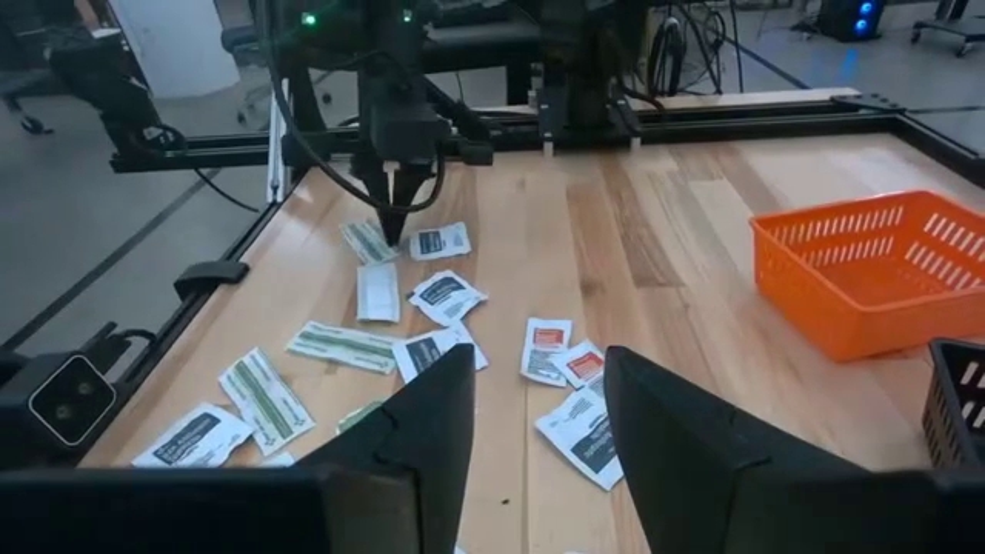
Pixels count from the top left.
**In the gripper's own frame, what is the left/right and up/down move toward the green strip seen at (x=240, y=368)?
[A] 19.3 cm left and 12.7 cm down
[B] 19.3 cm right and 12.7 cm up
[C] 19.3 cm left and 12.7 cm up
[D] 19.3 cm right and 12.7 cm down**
[A]

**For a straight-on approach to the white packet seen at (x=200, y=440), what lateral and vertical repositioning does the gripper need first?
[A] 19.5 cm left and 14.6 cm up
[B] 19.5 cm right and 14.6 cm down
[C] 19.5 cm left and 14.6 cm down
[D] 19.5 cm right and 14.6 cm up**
[C]

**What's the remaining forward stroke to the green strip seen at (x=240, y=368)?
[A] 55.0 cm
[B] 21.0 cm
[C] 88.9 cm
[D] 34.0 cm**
[B]

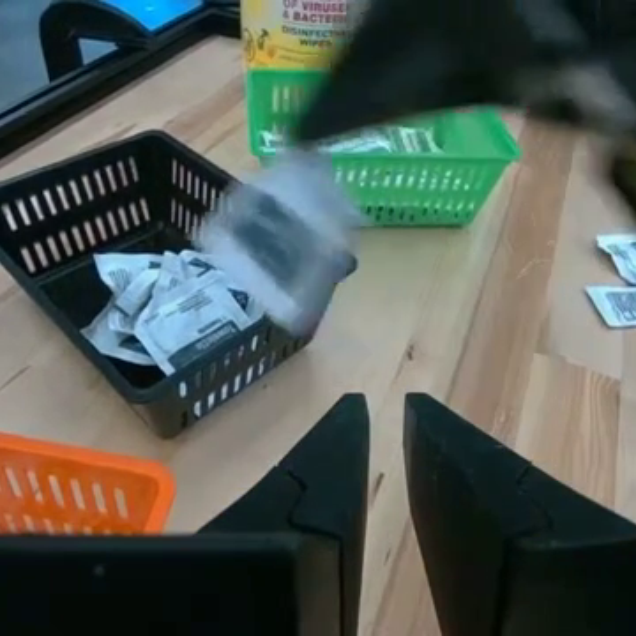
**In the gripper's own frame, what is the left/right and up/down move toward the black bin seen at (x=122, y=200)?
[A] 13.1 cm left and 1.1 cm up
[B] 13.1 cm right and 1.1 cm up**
[A]

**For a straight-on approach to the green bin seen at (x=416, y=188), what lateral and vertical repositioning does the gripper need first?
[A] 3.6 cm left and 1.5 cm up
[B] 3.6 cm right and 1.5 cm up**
[B]

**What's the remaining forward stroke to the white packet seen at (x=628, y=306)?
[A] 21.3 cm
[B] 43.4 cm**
[A]

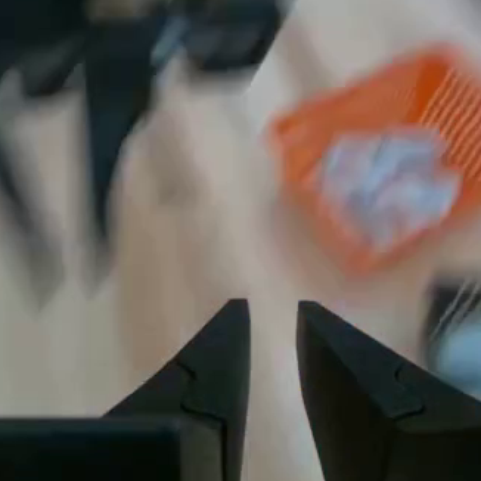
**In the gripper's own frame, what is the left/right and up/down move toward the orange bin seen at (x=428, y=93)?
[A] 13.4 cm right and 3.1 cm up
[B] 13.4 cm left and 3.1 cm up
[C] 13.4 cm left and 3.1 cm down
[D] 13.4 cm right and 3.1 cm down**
[A]

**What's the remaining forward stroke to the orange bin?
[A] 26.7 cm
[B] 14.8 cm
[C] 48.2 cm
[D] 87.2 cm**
[A]

